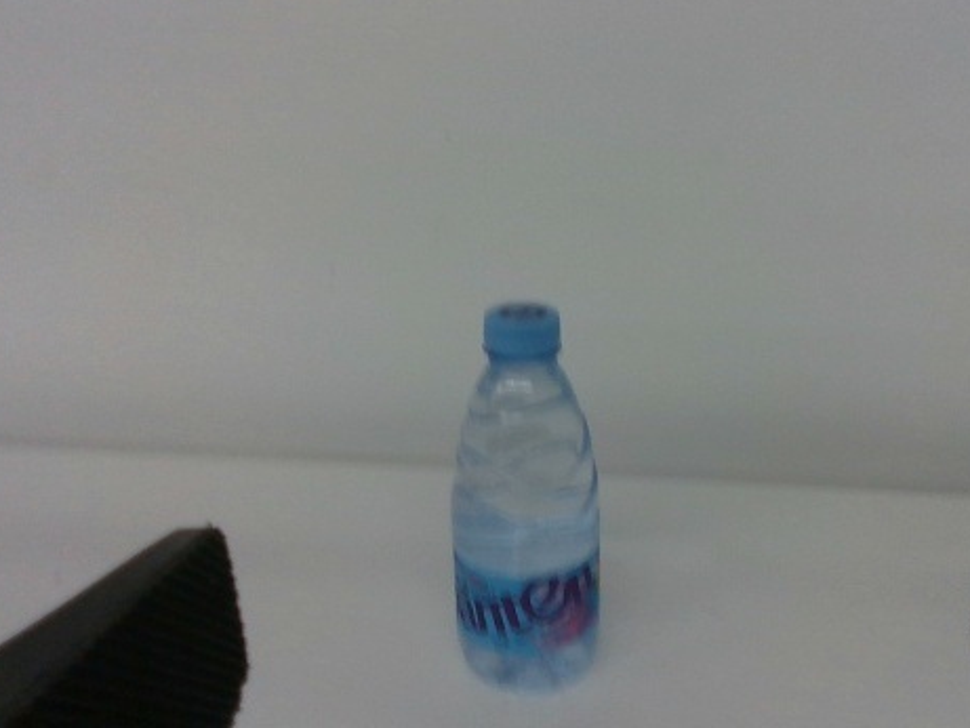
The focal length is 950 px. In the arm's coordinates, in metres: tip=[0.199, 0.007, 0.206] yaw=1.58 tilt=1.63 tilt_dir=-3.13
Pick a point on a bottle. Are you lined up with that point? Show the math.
Bottle: pixel (527, 520)
Going straight down, the gripper lands: below the picture
Gap right in the picture ~ -0.022 m
Gap up in the picture ~ 0.238 m
Picture right, in the arm's axes = (cos(yaw), sin(yaw)) = (cos(1.58), sin(1.58)) = (-0.009, 1.000)
Picture up, in the arm's axes = (-sin(yaw), cos(yaw)) = (-1.000, -0.009)
Move = gap right * picture right + gap up * picture up = -0.022 * (-0.009, 1.000) + 0.238 * (-1.000, -0.009) = (-0.238, -0.024) m
Goal = tip + move = (0.199, 0.007) + (-0.238, -0.024) = (-0.039, -0.017) m
Distance to move = sqrt((-0.238)**2 + (-0.024)**2) = 0.239 m
Lined up (within 0.02 m)? 0.239 >= 0.02, so no
